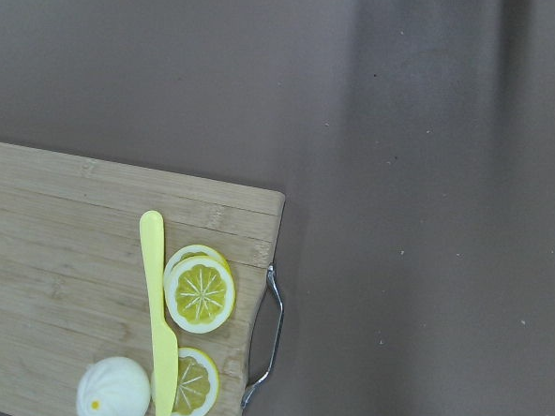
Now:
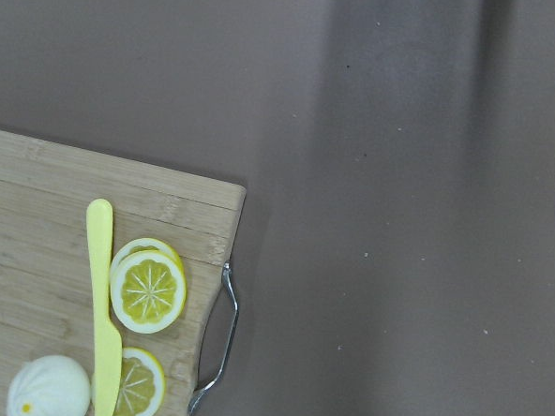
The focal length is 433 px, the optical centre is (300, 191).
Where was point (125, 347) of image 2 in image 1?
[180, 347]
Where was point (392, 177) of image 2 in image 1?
[423, 177]
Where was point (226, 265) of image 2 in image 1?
[270, 267]
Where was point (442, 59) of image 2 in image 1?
[465, 63]
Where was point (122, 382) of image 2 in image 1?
[179, 380]
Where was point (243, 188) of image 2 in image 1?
[282, 195]
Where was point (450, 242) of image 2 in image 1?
[483, 236]
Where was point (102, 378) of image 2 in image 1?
[161, 377]
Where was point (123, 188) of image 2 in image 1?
[171, 200]
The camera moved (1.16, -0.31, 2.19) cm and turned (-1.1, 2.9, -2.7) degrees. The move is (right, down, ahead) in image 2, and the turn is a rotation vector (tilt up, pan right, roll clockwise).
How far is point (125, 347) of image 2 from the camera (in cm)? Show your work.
Match in image 1: (180, 347)
Lens distortion: small
Without the rotation = (180, 347) rotated by (1.1, -2.9, 2.7) degrees = (150, 334)
Parallax in x = 150 - 125 = 25 px
Pixels from centre = 150 - 300 = -150 px
Depth = (focal length × move right - pixels from centre × move ahead) / parallax = (433 × 1.16 - (-150) × 2.19) / 25 = (502.28 - (-328.5)) / 25 = 830.78 / 25 = 33.2 cm
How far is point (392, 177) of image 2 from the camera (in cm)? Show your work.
Match in image 1: (423, 177)
Lens distortion: small
Without the rotation = (423, 177) rotated by (1.1, -2.9, 2.7) degrees = (400, 174)
Parallax in x = 400 - 392 = 8 px, too small to triangulate
Estimated depth ≈ 34.4 cm
